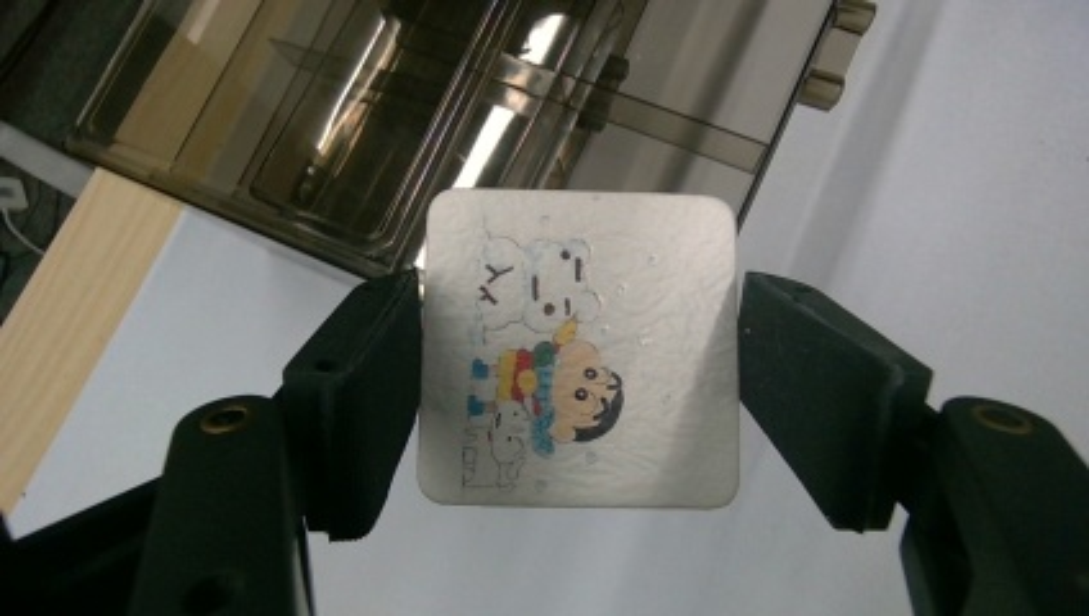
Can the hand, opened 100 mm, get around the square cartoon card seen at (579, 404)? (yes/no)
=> Yes.
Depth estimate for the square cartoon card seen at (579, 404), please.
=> I'd say 99 mm.
